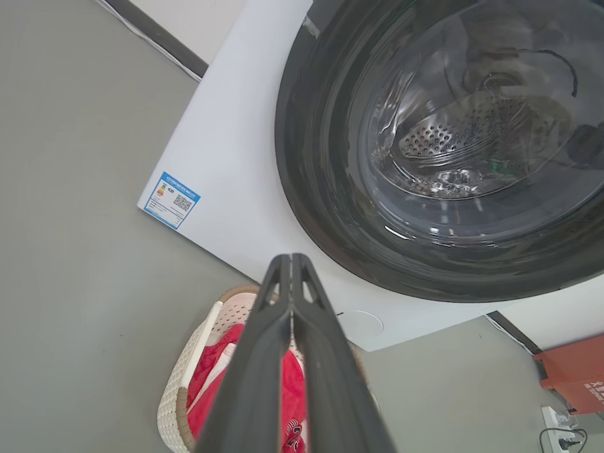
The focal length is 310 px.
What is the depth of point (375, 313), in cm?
62.3
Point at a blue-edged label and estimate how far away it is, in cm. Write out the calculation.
Pixel: (172, 200)
Opposite edges: (154, 190), (188, 214)
Size in the image = √((188 − 154)² + (214 − 190)²) = 42 px
True size ≈ 7.3 cm
Depth = focal length × true size / size in the image = 310 × 7.3 / 42 = 53.9 cm
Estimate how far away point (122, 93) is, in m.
0.730
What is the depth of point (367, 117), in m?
0.384
